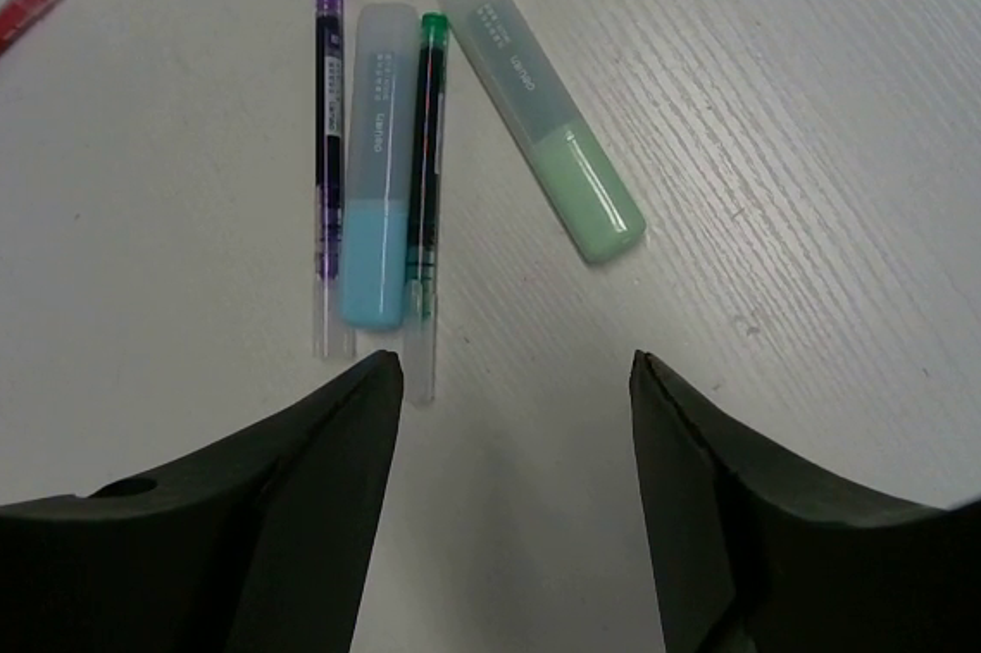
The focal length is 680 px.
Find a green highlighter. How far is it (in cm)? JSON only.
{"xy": [595, 205], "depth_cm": 22.8}
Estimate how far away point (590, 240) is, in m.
0.228
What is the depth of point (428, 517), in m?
0.252
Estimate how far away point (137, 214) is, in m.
0.274
